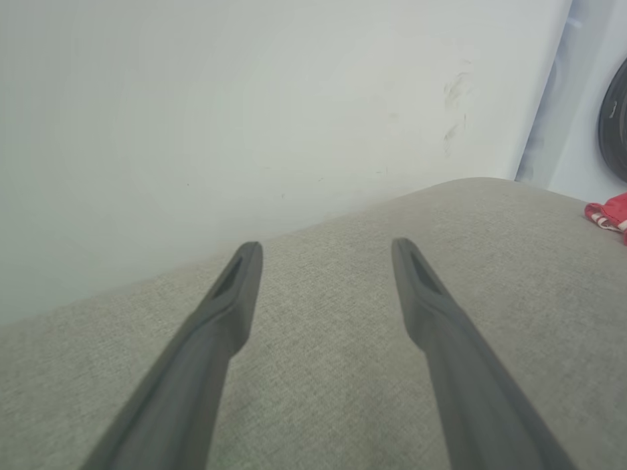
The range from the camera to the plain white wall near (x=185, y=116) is 35.9 centimeters.
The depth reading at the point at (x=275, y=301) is 21.7 centimeters.
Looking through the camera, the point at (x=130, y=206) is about 36.0 centimeters away.
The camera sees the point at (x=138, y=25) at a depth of 30.2 centimeters.
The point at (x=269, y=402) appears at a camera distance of 15.2 centimeters.
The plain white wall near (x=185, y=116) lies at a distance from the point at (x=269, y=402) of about 31.2 centimeters.
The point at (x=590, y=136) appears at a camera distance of 85.9 centimeters.
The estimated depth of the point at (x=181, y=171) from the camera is 37.8 centimeters.
